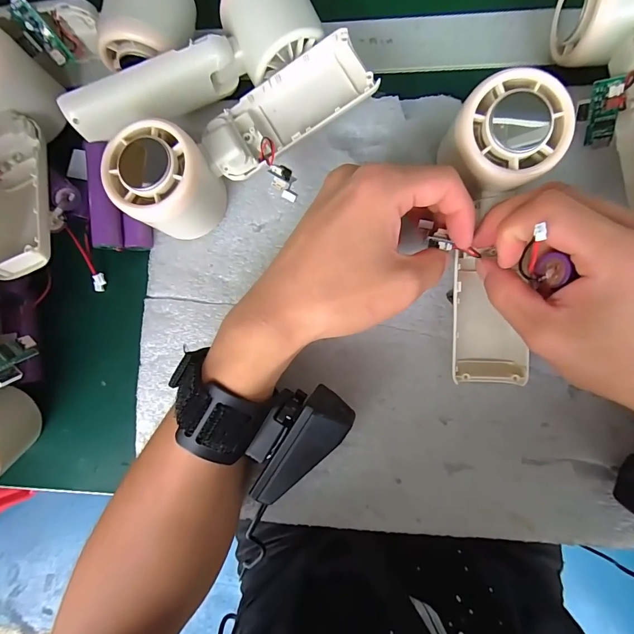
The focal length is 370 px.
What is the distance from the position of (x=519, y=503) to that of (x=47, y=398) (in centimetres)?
31.8

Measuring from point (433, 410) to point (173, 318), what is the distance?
0.179 metres

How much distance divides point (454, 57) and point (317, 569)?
44.4cm

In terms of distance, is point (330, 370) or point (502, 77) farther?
point (330, 370)

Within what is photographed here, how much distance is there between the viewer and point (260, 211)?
9.98 inches

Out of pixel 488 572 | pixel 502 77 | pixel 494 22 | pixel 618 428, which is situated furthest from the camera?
pixel 488 572

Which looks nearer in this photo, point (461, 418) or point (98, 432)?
point (461, 418)

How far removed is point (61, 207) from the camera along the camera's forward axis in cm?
25.0

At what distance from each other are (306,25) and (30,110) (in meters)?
0.192

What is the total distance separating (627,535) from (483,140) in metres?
0.235

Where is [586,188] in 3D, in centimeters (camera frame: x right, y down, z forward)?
(16.9, -8.1, 23.4)

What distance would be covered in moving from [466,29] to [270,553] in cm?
51.1

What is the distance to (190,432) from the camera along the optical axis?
0.175 meters

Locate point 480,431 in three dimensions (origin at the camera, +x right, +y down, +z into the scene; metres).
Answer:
(0.100, 0.070, 0.228)

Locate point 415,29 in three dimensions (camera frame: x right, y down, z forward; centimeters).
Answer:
(6.9, -20.3, 26.3)

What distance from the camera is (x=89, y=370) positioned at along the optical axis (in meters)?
0.269

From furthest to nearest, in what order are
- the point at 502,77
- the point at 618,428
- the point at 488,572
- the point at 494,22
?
the point at 488,572
the point at 494,22
the point at 618,428
the point at 502,77

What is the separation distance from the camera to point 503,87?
0.188 meters

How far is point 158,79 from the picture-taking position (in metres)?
0.225

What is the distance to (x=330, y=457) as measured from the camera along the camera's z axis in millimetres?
234

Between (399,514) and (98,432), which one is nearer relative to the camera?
(399,514)

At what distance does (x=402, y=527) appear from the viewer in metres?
0.226

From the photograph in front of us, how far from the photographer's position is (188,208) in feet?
0.698
